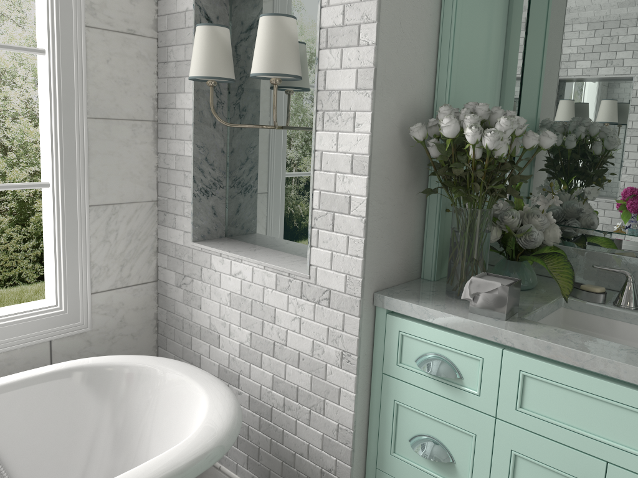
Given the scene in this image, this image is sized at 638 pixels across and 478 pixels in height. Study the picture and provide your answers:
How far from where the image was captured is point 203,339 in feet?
7.94

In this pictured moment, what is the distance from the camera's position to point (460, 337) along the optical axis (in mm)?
1659

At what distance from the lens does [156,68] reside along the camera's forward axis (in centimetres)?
248

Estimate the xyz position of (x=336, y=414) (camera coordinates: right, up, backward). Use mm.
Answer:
(60, -695, -1926)

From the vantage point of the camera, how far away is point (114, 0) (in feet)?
7.52

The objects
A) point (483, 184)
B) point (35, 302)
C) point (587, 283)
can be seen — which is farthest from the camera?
point (35, 302)

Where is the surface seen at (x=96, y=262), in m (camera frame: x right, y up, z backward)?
(-0.96, -0.20, -2.39)

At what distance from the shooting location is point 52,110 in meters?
2.17

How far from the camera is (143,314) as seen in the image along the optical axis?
8.53ft

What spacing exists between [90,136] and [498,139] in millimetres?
1630

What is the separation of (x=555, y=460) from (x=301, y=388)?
89 centimetres

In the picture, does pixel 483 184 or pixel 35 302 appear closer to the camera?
pixel 483 184

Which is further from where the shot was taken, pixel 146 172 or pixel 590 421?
pixel 146 172

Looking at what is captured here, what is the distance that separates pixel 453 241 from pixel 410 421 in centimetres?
61

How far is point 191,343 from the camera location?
2.49 metres

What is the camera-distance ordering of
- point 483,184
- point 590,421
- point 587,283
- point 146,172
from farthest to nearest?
point 146,172
point 587,283
point 483,184
point 590,421

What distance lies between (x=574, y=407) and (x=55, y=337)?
6.43 feet

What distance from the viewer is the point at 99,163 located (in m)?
2.34

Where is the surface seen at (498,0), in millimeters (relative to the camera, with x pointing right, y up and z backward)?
(689, 826, -2115)

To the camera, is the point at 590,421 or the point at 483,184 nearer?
the point at 590,421

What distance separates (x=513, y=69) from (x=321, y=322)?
1.25 m

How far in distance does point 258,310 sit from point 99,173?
905 millimetres

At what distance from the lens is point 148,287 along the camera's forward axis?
2600mm
